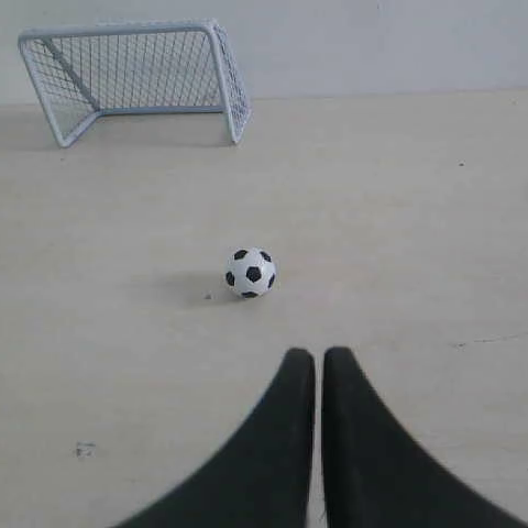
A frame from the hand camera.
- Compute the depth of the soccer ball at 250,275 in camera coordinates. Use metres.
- 0.373 metres
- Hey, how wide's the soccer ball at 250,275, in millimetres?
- 35 millimetres
